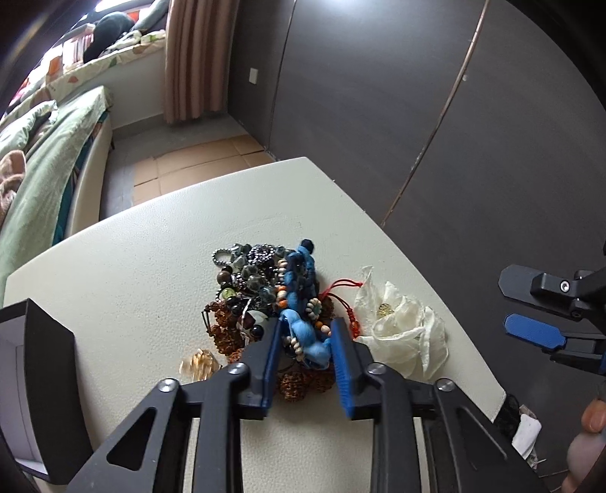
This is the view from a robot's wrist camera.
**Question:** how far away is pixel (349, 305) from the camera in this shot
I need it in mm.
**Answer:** 173

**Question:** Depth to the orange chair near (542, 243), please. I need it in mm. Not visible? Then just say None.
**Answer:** None

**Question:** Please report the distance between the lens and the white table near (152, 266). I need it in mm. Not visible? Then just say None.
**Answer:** 160

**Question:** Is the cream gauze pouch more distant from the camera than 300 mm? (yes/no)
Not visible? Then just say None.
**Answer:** No

